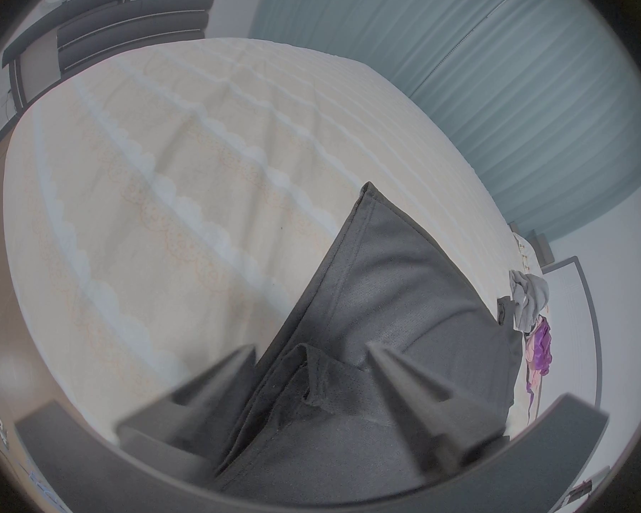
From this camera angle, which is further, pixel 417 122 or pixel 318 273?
pixel 417 122

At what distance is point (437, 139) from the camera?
607 millimetres

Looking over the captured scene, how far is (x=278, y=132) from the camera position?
0.172 meters

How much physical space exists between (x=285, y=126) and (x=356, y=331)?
217 millimetres

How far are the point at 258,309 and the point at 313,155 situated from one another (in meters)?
0.162

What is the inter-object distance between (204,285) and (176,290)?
0.017m

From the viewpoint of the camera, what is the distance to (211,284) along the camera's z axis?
0.331 feet

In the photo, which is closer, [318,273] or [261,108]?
[318,273]

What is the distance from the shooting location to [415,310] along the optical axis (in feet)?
0.547

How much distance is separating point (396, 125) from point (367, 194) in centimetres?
34.2

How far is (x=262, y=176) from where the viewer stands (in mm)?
144

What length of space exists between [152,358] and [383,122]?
49.3 cm

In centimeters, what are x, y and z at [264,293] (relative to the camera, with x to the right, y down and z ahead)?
(-3.6, 2.3, 11.5)

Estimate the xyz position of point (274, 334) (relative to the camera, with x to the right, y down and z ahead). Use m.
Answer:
(-0.028, 0.049, 0.109)

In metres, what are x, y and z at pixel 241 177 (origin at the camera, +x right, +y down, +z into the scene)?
(-0.063, -0.063, 0.134)

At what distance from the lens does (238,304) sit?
0.344 ft

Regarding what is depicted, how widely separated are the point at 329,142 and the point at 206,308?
0.714 feet

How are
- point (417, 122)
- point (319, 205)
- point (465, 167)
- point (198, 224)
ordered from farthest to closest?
point (465, 167)
point (417, 122)
point (319, 205)
point (198, 224)

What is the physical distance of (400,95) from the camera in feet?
2.314

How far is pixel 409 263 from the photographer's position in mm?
185

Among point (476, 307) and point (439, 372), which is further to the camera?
point (476, 307)

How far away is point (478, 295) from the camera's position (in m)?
0.253

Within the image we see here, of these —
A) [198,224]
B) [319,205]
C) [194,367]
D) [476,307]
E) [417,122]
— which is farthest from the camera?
[417,122]
